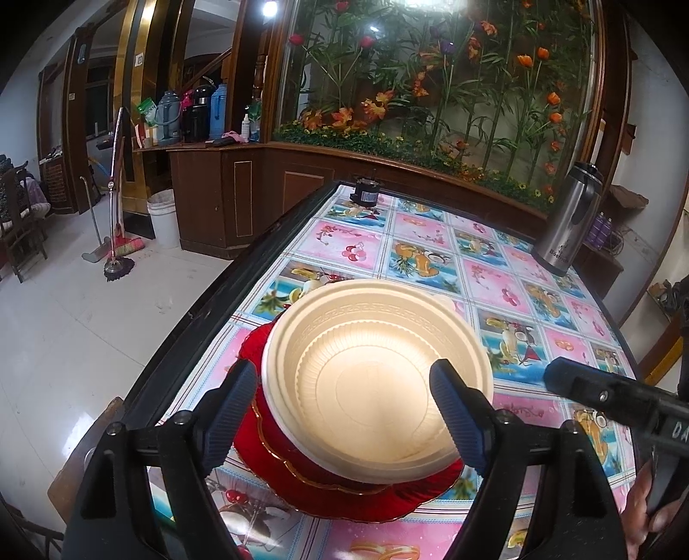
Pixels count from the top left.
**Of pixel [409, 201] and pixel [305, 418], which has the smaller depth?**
pixel [305, 418]

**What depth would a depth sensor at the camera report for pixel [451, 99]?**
40.0 inches

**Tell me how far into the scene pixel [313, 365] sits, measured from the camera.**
6.8 inches

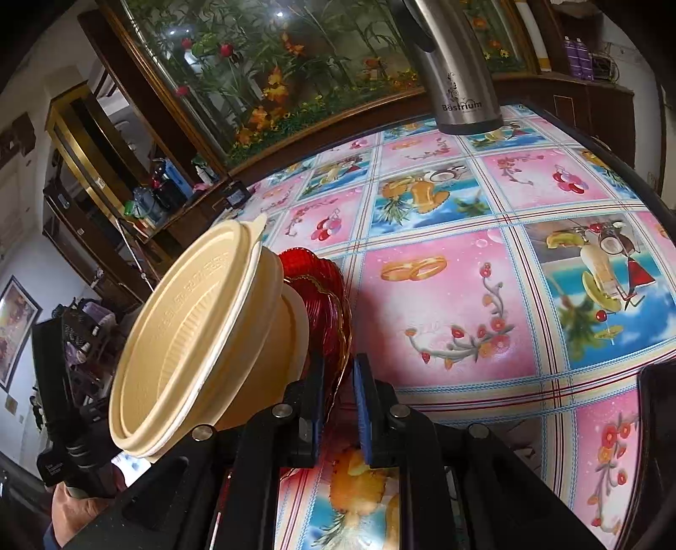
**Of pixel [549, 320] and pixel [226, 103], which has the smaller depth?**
pixel [549, 320]

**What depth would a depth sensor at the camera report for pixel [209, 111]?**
44.0 inches

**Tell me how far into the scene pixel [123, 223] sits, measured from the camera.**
66.3 inches

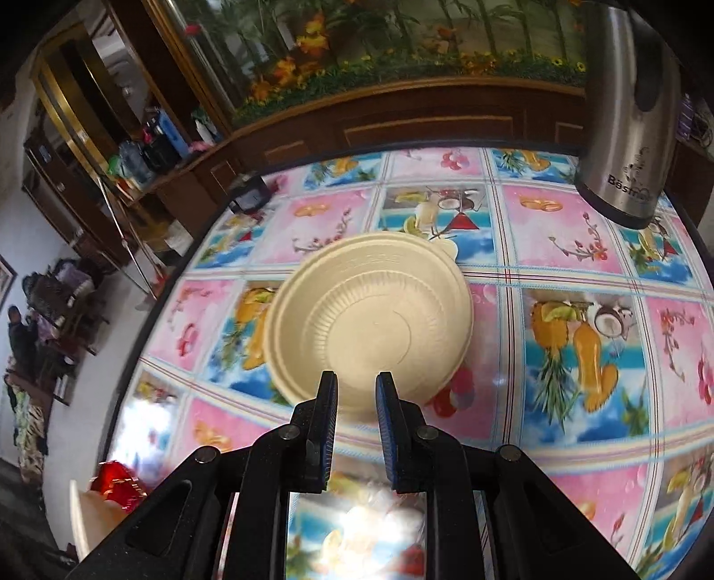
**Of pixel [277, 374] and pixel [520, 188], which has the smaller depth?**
pixel [277, 374]

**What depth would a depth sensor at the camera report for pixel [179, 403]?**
9.6 inches

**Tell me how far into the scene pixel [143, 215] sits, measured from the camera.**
60.2 inches

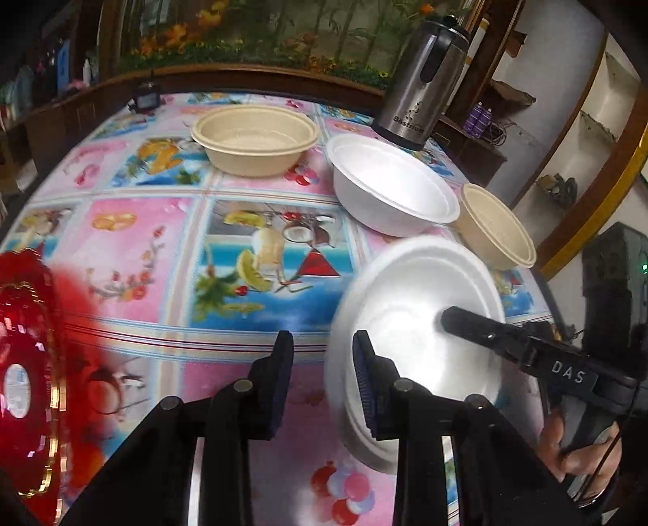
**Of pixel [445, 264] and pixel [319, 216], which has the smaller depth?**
pixel [445, 264]

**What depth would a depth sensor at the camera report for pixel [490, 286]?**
5.6 inches

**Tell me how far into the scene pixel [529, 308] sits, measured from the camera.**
10.1 inches

